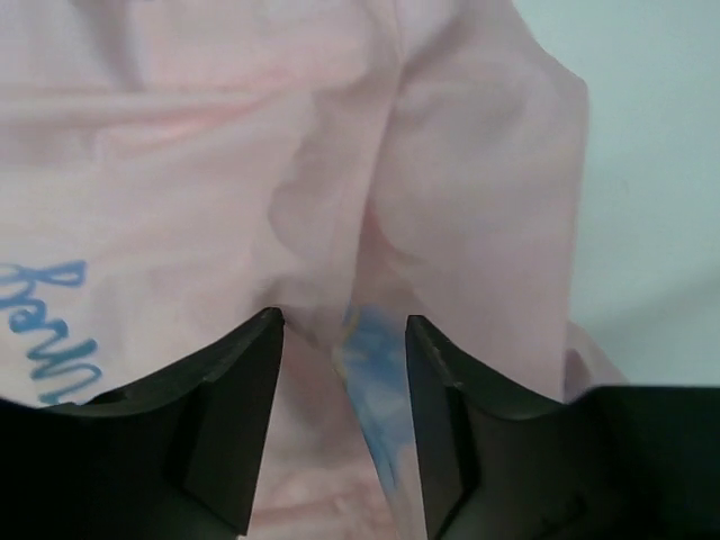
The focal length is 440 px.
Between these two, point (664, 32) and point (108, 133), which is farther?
point (664, 32)

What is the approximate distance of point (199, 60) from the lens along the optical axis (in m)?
0.188

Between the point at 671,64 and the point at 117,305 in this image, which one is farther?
the point at 671,64

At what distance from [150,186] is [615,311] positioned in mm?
292

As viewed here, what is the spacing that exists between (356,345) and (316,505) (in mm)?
72

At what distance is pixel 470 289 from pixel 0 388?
0.677ft

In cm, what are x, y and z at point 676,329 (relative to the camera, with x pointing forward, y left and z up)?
(30.0, -21.8, -3.8)

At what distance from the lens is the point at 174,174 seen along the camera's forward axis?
0.604 feet

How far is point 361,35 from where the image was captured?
18.7 cm

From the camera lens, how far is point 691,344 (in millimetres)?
301

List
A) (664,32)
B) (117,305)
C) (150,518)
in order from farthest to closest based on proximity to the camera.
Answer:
1. (664,32)
2. (117,305)
3. (150,518)

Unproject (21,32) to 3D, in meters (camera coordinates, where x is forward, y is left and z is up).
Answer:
(0.176, 0.135, 0.097)

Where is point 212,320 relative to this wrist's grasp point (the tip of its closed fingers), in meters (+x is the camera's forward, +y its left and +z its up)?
(0.031, 0.054, -0.002)

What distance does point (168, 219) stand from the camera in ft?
0.609

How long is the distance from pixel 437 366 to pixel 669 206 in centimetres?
29.0

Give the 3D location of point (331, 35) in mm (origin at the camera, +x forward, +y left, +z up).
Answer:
(187, 12, 102)

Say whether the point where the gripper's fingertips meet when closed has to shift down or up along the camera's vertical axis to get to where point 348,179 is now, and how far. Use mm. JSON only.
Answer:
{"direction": "up", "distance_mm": 57}

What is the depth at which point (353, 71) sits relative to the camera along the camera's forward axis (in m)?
0.185

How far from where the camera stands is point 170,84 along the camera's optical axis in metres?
0.186

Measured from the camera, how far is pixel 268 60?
189 millimetres

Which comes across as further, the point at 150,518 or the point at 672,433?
the point at 150,518

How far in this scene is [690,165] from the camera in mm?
300

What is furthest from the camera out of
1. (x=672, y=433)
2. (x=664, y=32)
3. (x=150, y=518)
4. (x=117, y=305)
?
(x=664, y=32)

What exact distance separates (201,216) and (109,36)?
0.085 metres

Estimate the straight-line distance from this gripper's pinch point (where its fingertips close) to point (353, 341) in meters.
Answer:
0.049

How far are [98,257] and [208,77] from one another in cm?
8.9

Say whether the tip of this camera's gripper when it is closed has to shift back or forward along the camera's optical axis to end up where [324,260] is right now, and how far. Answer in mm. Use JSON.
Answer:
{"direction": "forward", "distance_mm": 33}
